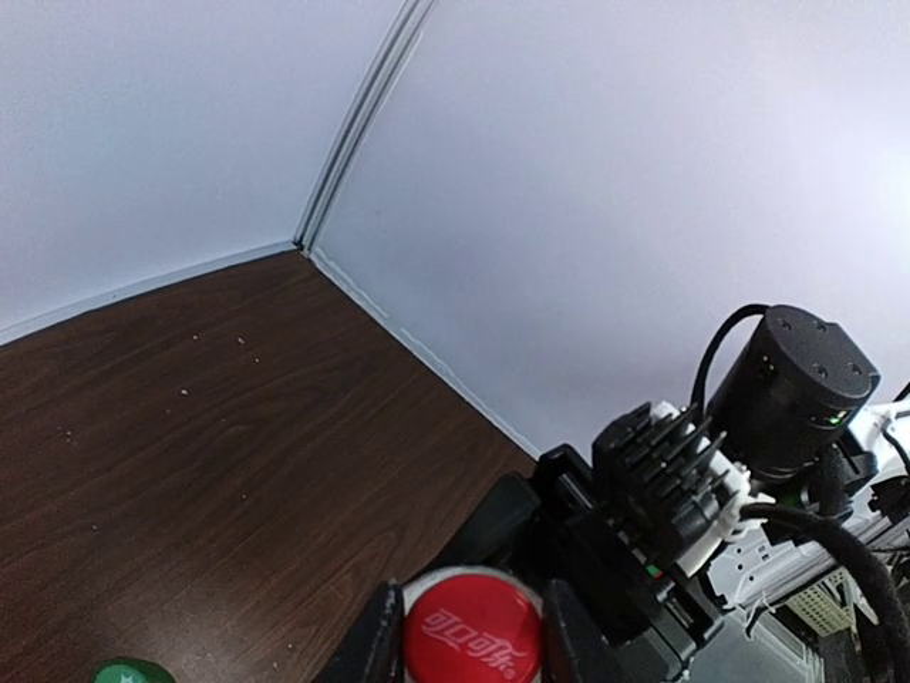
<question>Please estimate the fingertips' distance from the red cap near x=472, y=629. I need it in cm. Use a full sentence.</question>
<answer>From the fingertips, the distance to the red cap near x=472, y=629 comes to 1.4 cm.</answer>
